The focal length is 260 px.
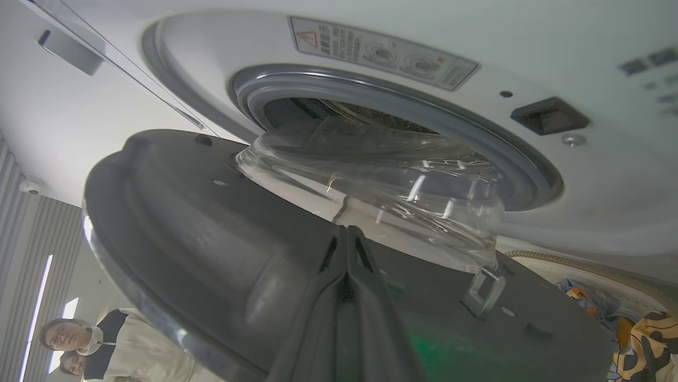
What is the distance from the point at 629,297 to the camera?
33.6cm

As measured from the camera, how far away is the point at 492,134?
140mm

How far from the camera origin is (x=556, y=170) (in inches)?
6.04

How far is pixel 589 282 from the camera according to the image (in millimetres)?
360
